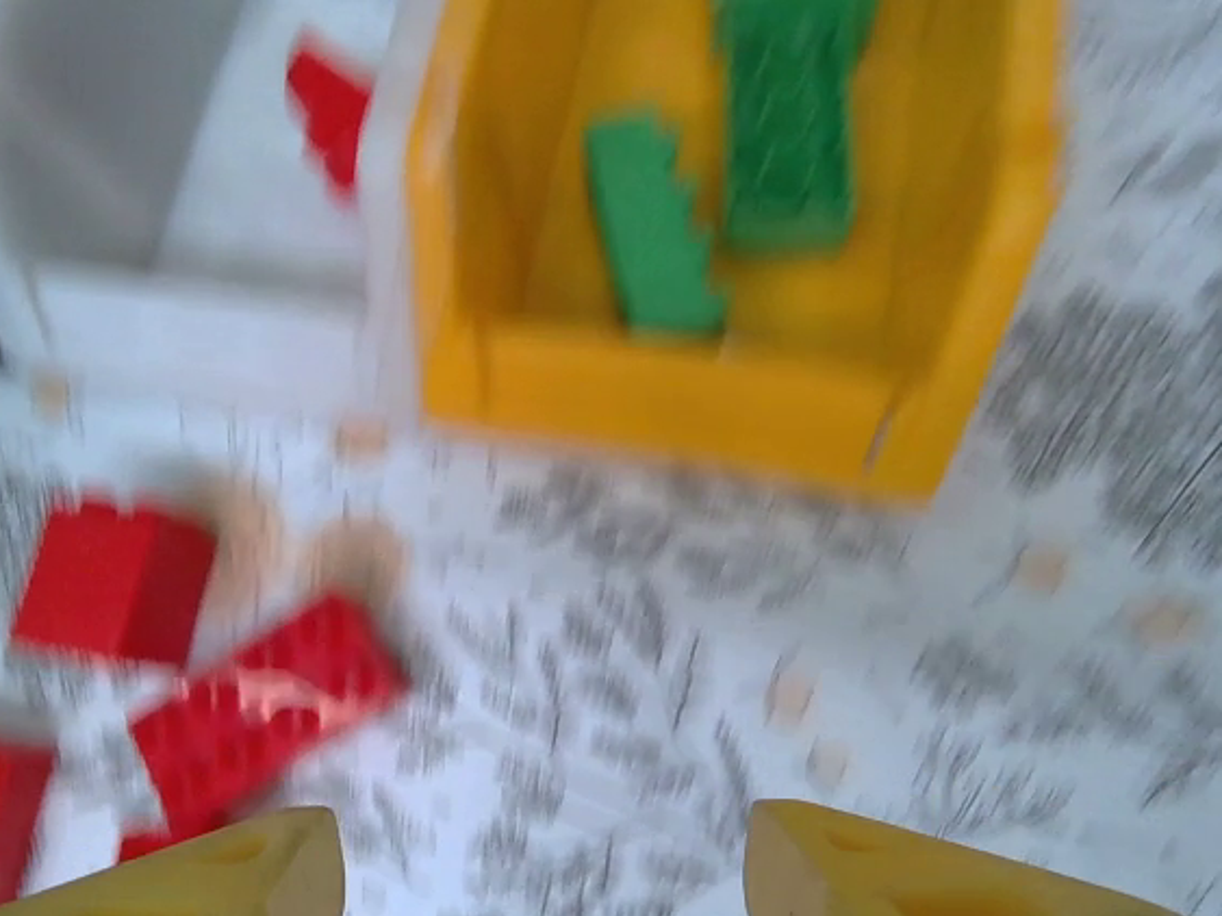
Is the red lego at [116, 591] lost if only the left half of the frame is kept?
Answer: No.
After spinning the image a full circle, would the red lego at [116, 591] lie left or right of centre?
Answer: Left.
